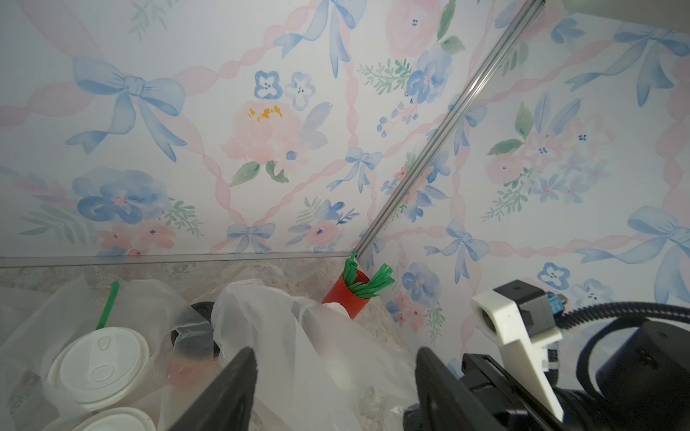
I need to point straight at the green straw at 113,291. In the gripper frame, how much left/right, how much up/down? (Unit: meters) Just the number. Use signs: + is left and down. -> (0.298, 0.134)
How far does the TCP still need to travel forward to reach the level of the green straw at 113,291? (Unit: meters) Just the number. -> 0.182
